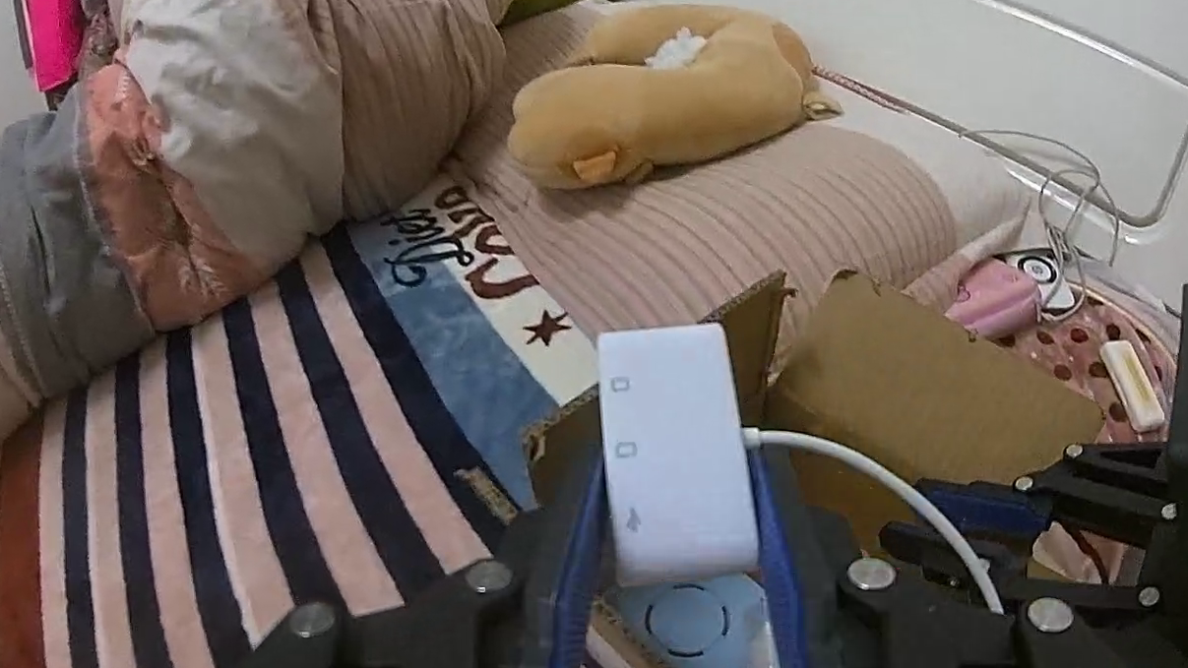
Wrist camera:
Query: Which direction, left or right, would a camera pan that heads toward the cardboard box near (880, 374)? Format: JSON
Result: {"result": "right"}
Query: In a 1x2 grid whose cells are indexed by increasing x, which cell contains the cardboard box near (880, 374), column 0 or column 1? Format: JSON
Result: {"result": "column 1"}
